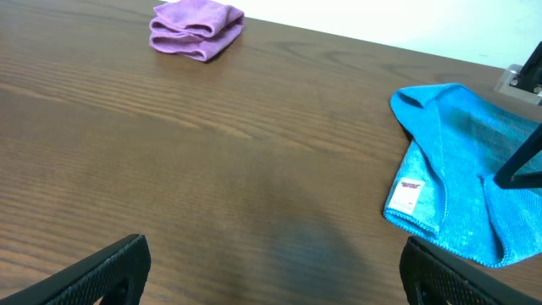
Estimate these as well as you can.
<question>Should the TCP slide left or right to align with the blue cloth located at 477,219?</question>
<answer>right</answer>
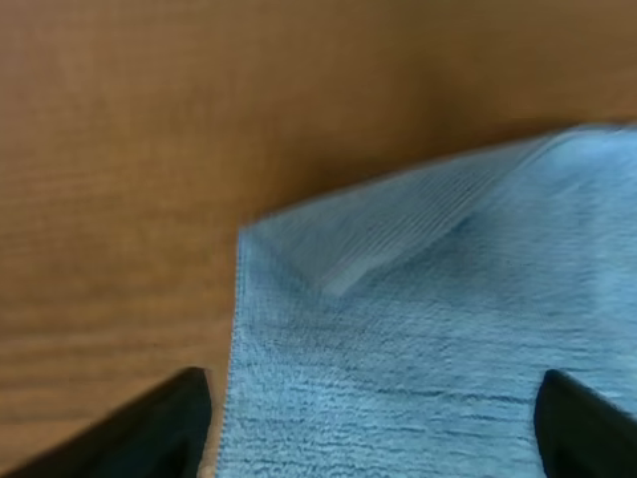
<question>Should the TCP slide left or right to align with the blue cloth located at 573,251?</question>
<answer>right</answer>
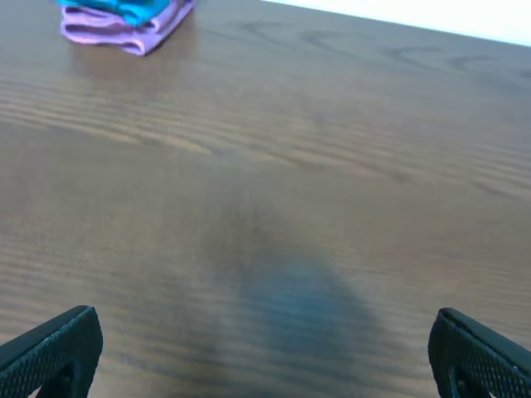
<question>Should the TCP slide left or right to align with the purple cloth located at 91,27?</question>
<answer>left</answer>
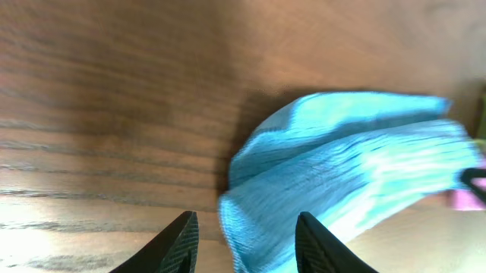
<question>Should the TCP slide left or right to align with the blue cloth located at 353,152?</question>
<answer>right</answer>
